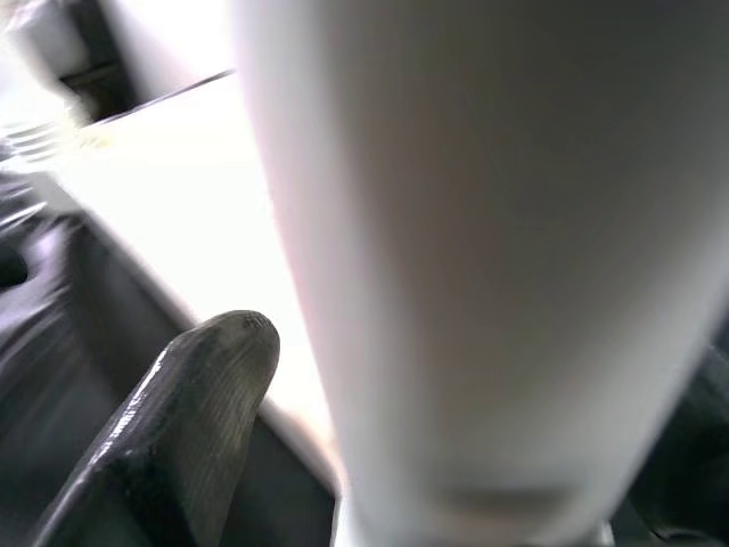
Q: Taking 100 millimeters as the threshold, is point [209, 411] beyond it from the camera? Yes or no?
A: no
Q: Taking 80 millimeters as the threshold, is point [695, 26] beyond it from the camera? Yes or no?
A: no
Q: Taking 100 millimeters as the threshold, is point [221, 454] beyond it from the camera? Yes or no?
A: no
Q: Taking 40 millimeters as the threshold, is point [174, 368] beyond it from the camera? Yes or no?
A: yes
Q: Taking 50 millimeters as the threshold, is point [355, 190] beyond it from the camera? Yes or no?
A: yes
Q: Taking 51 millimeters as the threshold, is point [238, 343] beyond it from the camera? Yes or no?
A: yes
